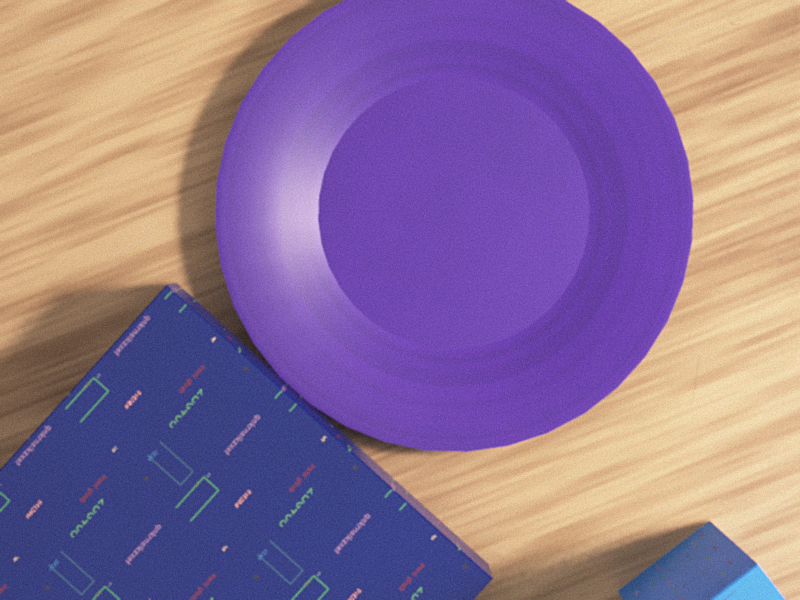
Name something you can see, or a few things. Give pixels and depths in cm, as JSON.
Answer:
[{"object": "plate", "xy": [454, 217], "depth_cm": 125.2}]

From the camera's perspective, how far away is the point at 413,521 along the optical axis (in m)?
1.205

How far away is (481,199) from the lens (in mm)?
1252

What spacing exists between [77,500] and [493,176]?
0.260m

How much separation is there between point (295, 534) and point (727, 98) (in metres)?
0.305

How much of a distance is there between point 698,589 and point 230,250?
288 millimetres

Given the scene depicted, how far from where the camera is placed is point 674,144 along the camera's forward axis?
123.6cm

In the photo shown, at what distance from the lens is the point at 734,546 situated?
1.159 metres

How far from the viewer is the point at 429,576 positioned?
3.954 feet

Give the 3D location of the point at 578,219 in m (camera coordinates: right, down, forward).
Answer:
(0.089, -0.040, 1.252)

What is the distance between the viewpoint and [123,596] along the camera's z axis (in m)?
1.205

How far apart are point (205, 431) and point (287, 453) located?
4.1cm

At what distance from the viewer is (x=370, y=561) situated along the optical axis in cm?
120.5

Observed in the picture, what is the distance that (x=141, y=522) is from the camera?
120.4 centimetres

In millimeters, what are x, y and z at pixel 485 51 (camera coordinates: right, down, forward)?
(42, -123, 1245)
